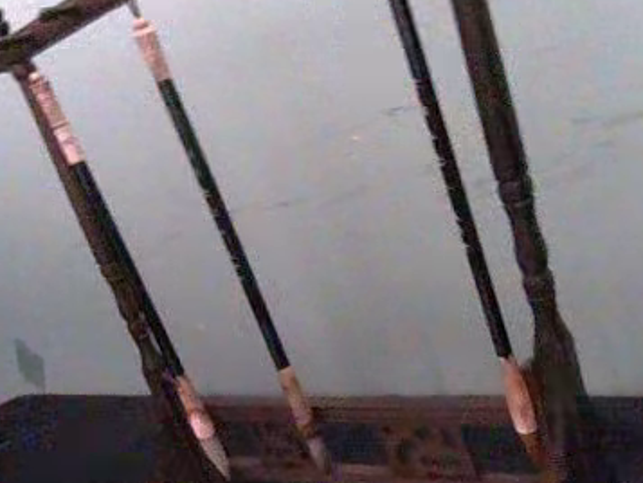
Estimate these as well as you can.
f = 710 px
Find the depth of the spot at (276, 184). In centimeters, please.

54.7 cm

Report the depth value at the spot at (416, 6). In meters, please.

0.436 m

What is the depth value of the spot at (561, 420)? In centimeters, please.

29.5 cm

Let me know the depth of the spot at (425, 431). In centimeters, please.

35.1 cm

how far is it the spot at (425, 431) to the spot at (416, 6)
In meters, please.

0.248 m

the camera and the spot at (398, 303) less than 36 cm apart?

no

